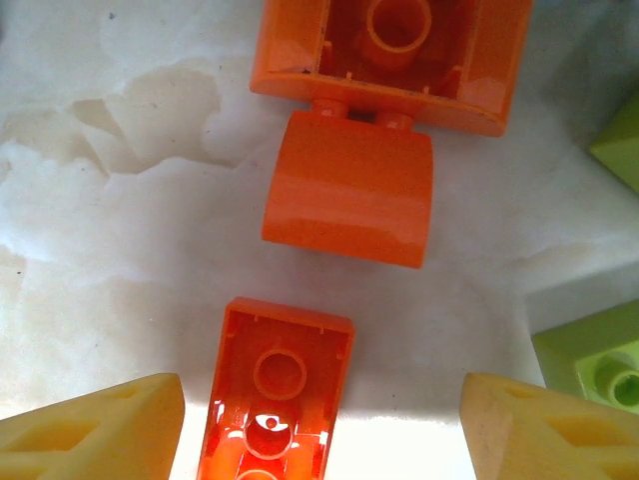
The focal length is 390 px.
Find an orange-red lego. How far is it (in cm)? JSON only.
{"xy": [283, 355], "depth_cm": 9.9}
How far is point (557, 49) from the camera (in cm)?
10.1
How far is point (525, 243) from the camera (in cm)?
10.5
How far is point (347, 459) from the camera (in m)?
0.112
